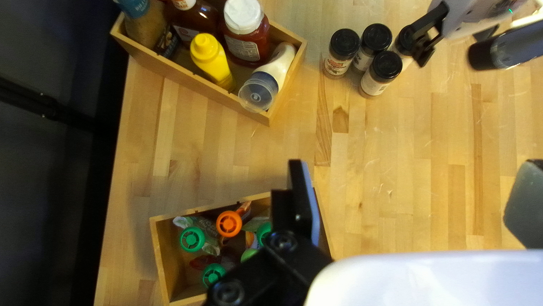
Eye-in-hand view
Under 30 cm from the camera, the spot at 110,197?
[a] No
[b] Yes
[a]
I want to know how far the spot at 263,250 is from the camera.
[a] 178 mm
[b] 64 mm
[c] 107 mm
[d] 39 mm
[c]
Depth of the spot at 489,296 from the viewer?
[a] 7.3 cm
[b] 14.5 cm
[a]
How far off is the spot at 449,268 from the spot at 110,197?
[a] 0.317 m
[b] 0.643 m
[b]
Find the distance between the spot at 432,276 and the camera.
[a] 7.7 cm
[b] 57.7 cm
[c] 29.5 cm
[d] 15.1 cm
[a]
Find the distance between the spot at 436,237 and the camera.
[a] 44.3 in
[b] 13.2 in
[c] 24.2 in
[c]
